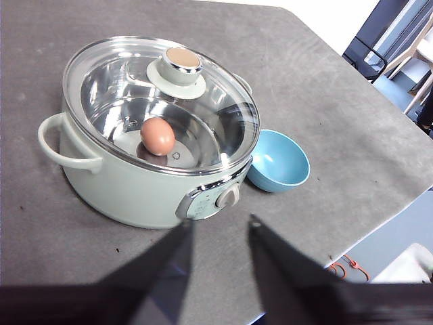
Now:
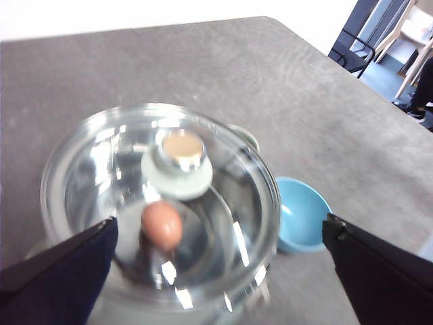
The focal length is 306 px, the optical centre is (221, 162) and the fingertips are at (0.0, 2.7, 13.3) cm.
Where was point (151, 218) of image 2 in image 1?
[150, 128]
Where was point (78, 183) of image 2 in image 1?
[95, 91]
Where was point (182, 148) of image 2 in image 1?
[182, 57]
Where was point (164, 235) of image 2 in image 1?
[158, 142]
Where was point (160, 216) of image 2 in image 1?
[157, 127]
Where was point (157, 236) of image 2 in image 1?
[153, 143]
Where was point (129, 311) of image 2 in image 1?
[124, 171]
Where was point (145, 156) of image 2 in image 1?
[152, 66]
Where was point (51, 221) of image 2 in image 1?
[70, 100]
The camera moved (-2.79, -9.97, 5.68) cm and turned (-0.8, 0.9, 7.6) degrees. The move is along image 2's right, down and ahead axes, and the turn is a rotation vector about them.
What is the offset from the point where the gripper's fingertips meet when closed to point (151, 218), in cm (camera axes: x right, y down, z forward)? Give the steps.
Match in image 1: (150, 128)
Lens distortion: small
Without the rotation = (150, 128) rotated by (0.8, -0.9, -7.6) degrees = (141, 134)
Parallax in y = 134 - 218 = -84 px
Pixels from centre = 134 - 162 = -28 px
Depth = (focal length * move down - pixels from centre * move ahead) / parallax = (306 * (-9.97) - (-28) * 5.68) / (-84) = (-3050.82 - (-159.04)) / (-84) = -2891.78 / (-84) = 34.4 cm
Right of the camera = (x - centre x) * depth / focal length = (151 - 221) * 34.4 / 306 = -7.9 cm
Down from the camera = (y - centre y) * depth / focal length = (218 - 162) * 34.4 / 306 = 6.3 cm
Offset = (right, down, depth) - fingertips = (-7.9, 6.3, 34.4) - (0.0, 2.7, 13.3) = (-7.9, 3.6, 21.1) cm
Would closing now pinch that exact spot? no
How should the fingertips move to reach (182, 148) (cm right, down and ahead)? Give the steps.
Match in image 1: (182, 57)
Lens distortion: small
Without the rotation = (182, 57) rotated by (0.8, -0.9, -7.6) degrees = (163, 58)
Parallax in y = 58 - 148 = -90 px
Pixels from centre = 58 - 162 = -104 px
Depth = (focal length * move down - pixels from centre * move ahead) / parallax = (306 * (-9.97) - (-104) * 5.68) / (-90) = (-3050.82 - (-590.72)) / (-90) = -2460.1 / (-90) = 27.3 cm
Right of the camera = (x - centre x) * depth / focal length = (182 - 221) * 27.3 / 306 = -3.5 cm
Down from the camera = (y - centre y) * depth / focal length = (148 - 162) * 27.3 / 306 = -1.2 cm
Offset = (right, down, depth) - fingertips = (-3.5, -1.2, 27.3) - (0.0, 2.7, 13.3) = (-3.5, -3.9, 14.0) cm
Would closing now pinch that exact spot? no
